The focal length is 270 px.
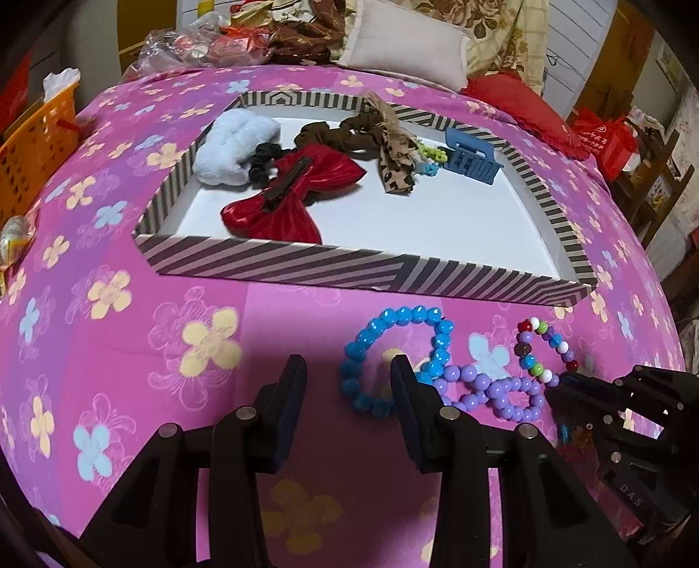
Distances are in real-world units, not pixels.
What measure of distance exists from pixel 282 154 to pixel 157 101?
1.235ft

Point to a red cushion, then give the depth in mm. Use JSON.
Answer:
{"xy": [516, 104], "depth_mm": 485}

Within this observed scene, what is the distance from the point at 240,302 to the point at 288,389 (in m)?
0.069

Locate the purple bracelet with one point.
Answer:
(489, 388)

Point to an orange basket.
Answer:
(34, 148)

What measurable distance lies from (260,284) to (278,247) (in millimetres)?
37

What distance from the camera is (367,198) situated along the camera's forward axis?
0.641 ft

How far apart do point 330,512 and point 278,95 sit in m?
0.350

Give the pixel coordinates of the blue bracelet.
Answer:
(393, 331)

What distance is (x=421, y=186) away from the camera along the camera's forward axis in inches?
8.55

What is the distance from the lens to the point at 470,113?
1.261 feet

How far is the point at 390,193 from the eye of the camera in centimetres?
20.3

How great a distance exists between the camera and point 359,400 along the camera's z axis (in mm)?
119

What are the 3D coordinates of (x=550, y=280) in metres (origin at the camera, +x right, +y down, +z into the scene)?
(0.130, -0.008, 0.139)

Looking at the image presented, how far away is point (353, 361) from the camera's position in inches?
5.07

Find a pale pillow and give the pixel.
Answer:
(406, 39)

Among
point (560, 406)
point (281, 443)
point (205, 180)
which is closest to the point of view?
point (281, 443)

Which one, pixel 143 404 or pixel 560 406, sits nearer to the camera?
pixel 143 404

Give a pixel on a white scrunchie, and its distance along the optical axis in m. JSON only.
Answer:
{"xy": [231, 148], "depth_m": 0.155}

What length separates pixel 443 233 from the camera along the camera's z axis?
192 millimetres

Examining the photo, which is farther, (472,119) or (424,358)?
(472,119)

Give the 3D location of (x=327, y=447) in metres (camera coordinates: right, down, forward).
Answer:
(-0.011, 0.071, 0.109)

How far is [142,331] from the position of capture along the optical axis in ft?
0.388
